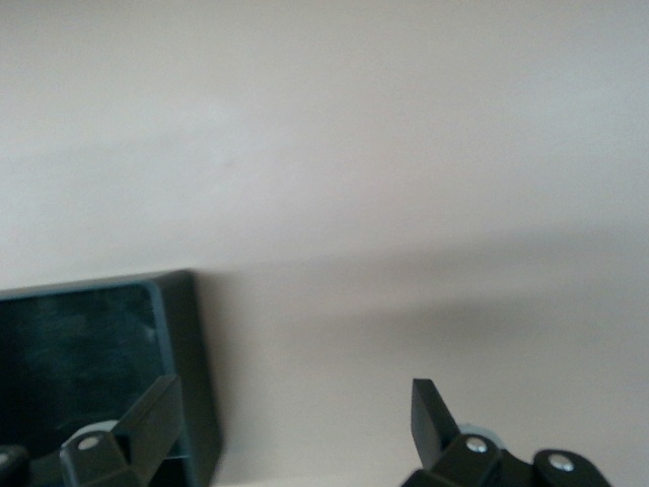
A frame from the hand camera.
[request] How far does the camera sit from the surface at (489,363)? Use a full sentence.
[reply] The image puts the surface at (489,363) at a depth of 17 inches.
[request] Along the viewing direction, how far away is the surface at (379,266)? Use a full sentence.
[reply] The distance from the camera to the surface at (379,266) is 17 inches.
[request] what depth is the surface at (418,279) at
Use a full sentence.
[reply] The depth of the surface at (418,279) is 17 inches.
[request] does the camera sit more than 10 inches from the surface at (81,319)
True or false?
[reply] true
